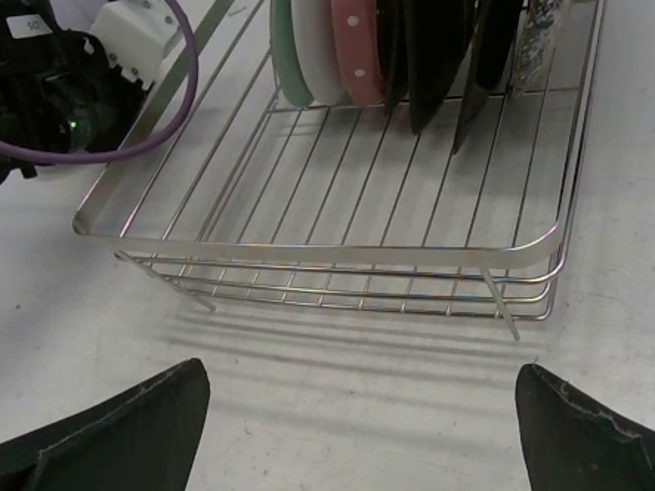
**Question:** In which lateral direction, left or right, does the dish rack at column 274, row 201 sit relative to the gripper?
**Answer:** left

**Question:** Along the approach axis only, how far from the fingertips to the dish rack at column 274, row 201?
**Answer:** 0.300m

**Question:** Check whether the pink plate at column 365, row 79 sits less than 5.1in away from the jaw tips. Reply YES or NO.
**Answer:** NO

